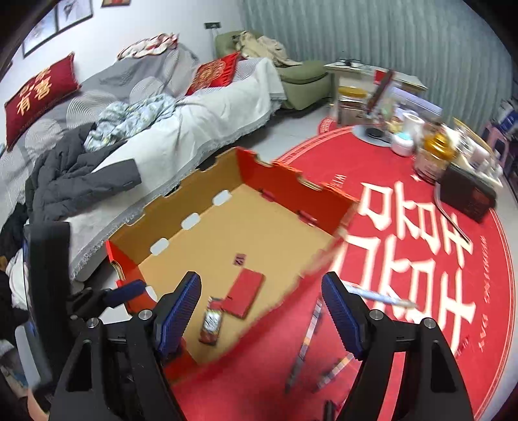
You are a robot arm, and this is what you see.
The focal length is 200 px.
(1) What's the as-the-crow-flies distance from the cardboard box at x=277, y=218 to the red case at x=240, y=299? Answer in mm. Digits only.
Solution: 154
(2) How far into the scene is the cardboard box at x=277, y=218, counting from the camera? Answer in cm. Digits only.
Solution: 34.2
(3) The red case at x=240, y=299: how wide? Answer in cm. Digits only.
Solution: 3.6
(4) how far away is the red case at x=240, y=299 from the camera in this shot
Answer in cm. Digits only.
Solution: 24.6
